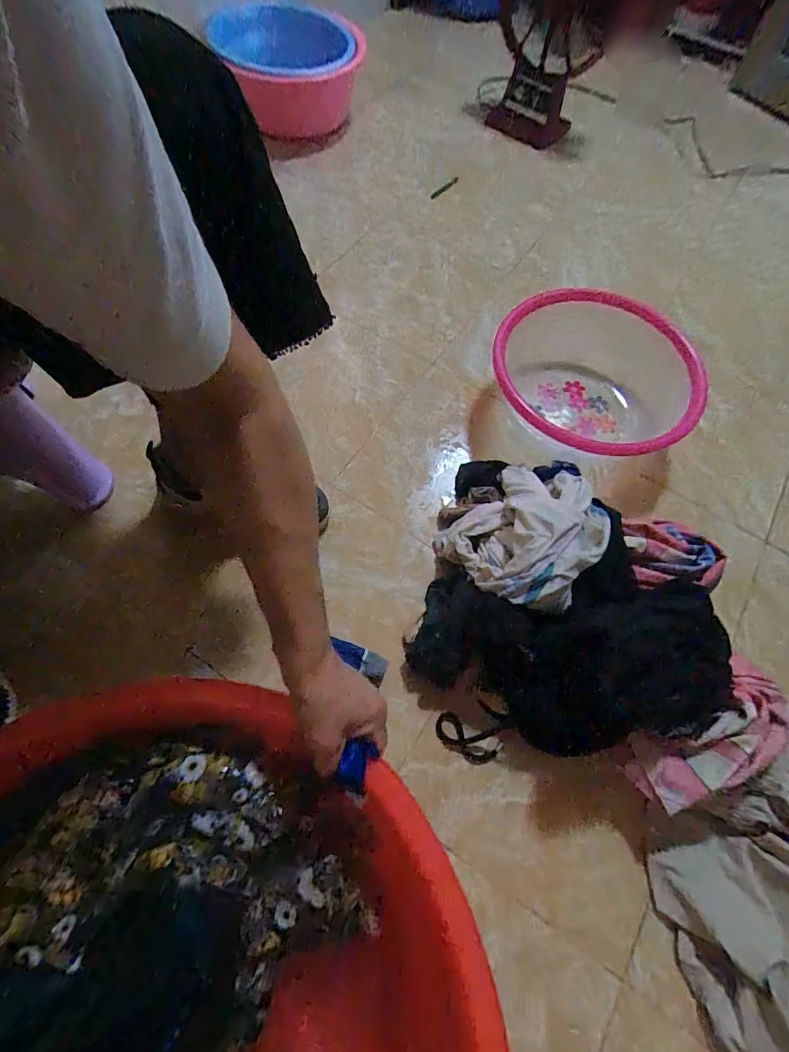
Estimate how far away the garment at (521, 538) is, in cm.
58.0
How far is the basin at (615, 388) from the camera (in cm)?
73.2
